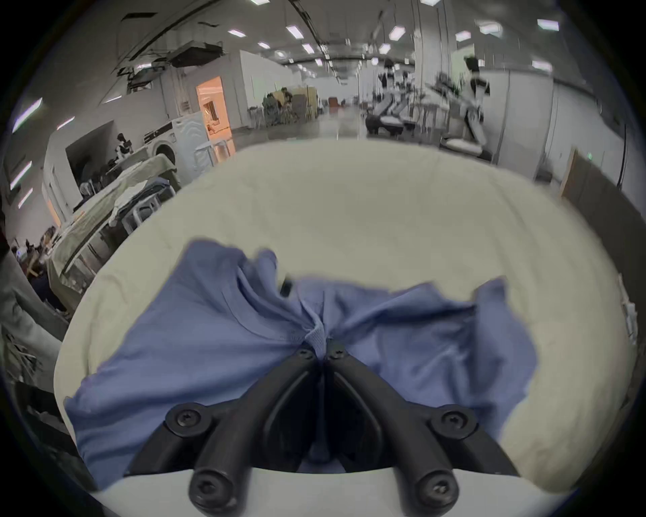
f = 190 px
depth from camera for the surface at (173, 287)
17.1cm.
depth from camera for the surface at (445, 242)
21.9cm.
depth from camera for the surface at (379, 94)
261.4cm.
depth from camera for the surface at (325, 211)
28.2cm.
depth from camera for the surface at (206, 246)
20.9cm.
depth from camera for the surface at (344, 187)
34.1cm.
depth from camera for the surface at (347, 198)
30.7cm.
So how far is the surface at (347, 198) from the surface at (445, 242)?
17.0cm.
